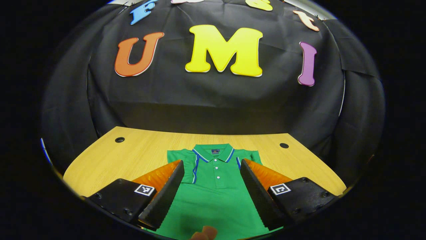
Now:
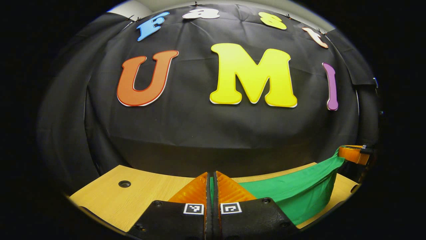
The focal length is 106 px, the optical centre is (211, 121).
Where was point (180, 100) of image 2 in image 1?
[163, 70]
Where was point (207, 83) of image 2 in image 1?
[185, 57]
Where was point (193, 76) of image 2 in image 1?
[173, 52]
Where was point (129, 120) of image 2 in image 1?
[126, 88]
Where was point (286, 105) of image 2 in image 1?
[250, 74]
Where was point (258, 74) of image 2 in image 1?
[226, 49]
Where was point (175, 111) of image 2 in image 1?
[159, 78]
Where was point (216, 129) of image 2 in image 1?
[188, 90]
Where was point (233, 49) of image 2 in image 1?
[208, 29]
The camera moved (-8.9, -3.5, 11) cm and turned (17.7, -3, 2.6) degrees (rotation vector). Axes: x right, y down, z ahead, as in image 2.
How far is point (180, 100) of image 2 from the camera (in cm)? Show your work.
Match in image 1: (163, 70)
Lens distortion: too large to triangulate
Estimated depth: about 32.0 cm
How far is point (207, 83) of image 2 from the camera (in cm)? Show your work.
Match in image 1: (185, 57)
Lens distortion: too large to triangulate
Estimated depth: about 31.2 cm
